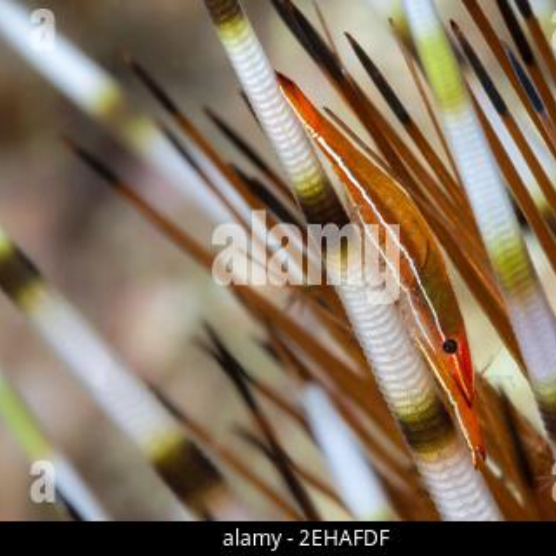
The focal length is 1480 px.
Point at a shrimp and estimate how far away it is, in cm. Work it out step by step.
Position in the image: (410, 270)
Edges: (278, 75), (483, 457)
Apparent size = sqrt((483 - 278)^2 + (457 - 75)^2) = 434 px
Real size: about 1.9 cm
Distance = focal length * real size / apparent size = 1480 * 1.9 / 434 = 6.5 cm
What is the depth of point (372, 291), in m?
0.057
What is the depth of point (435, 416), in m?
0.059
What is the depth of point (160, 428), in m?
0.061
